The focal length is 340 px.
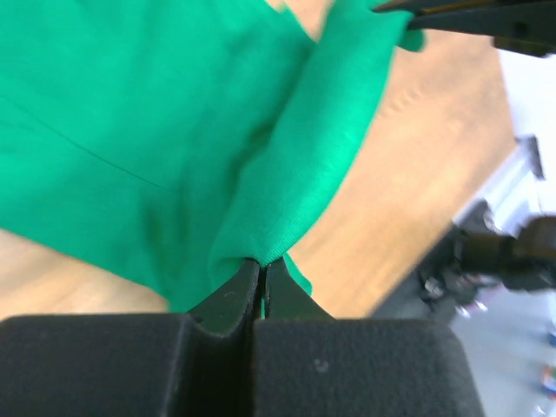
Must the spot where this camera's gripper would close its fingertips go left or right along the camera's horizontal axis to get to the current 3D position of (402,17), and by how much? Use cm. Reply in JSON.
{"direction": "right", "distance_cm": 7.5}

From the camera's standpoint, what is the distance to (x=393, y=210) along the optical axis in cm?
40.6

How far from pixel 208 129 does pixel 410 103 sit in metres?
0.282

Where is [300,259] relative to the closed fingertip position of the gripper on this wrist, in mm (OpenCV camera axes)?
(24, 28, 175)

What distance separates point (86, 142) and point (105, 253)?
0.239 feet

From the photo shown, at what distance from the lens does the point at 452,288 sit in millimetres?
472

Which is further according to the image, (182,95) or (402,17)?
(182,95)

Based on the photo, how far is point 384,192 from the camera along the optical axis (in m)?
0.395

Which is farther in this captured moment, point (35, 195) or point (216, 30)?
point (216, 30)

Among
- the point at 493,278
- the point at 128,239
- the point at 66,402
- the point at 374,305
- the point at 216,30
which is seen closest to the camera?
the point at 66,402

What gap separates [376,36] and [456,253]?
369mm

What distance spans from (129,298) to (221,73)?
178 mm

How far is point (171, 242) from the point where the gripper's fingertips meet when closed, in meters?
0.110

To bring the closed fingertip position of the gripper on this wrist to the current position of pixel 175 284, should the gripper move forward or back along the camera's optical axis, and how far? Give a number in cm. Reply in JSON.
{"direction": "forward", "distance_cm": 8.9}

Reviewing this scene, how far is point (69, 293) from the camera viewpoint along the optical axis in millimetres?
215

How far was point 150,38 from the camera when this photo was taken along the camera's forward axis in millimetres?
234

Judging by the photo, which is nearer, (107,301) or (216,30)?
(107,301)

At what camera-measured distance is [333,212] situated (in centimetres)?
34.8

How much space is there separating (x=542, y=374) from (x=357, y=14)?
2.906 feet

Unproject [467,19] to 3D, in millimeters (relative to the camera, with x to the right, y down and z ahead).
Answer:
(98, -101, 176)

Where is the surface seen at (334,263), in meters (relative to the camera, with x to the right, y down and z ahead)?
(0.055, 0.052, 0.351)

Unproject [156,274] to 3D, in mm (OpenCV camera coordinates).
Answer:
(-86, 43, 236)

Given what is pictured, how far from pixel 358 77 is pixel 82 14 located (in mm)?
177

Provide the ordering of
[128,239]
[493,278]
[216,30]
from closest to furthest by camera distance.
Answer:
[128,239] < [216,30] < [493,278]

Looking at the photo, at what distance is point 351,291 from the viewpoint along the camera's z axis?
36.8cm

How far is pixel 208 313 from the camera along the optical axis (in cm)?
7.9

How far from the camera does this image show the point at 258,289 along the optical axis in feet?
0.343
